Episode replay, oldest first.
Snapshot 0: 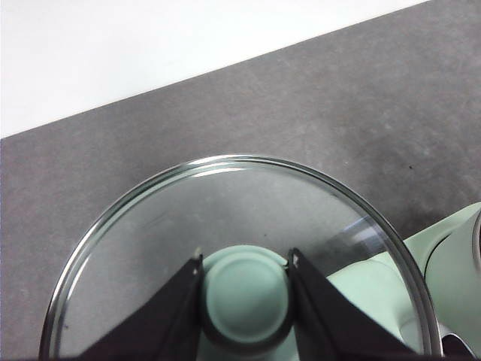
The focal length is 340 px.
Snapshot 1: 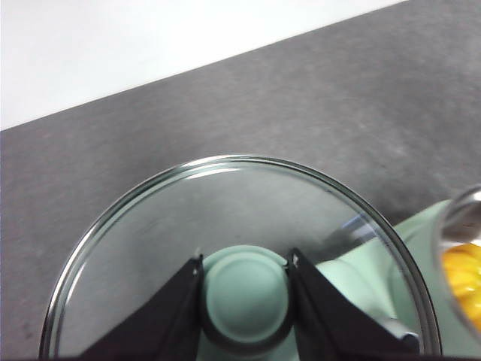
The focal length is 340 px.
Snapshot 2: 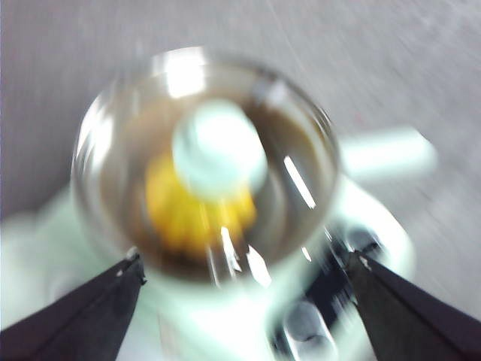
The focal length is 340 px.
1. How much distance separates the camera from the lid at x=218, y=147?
16.3 cm
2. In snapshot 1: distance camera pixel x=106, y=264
14.6 cm
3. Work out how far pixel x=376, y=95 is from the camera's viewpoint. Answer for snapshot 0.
53.1 cm
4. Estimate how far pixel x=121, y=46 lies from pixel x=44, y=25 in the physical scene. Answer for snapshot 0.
8.9 cm
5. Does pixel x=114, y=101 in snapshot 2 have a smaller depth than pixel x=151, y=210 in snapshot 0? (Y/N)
N
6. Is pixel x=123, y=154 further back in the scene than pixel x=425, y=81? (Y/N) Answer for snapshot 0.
N
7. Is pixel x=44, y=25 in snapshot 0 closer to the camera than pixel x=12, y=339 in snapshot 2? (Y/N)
N
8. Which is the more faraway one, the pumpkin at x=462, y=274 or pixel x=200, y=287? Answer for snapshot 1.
The pumpkin at x=462, y=274
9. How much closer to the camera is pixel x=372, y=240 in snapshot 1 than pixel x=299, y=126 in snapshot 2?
5.9 cm
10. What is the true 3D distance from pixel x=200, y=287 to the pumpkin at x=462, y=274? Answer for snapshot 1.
25.4 cm
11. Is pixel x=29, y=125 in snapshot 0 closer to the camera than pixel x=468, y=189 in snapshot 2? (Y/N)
N
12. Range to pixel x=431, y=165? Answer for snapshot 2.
38.5 cm
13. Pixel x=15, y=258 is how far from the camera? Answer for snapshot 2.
22.3 cm
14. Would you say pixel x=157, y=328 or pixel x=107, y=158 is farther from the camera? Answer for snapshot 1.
Pixel x=107, y=158
